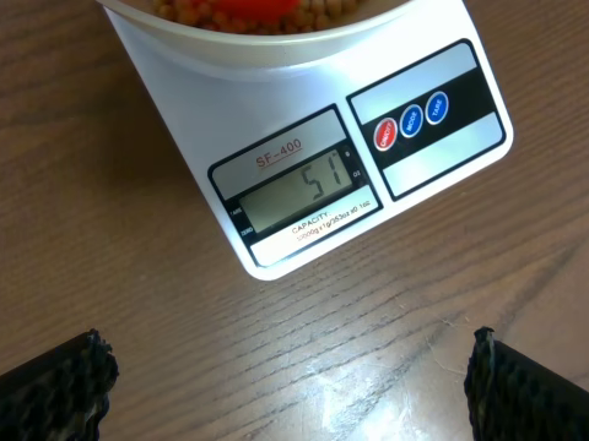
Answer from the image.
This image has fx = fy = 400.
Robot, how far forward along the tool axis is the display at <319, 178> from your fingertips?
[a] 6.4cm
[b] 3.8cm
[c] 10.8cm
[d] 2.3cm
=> c
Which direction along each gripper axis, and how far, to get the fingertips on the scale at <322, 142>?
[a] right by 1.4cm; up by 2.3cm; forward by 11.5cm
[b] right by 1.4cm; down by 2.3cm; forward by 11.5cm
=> a
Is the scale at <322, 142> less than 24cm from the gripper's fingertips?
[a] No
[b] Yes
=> b
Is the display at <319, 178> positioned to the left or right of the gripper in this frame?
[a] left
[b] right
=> b
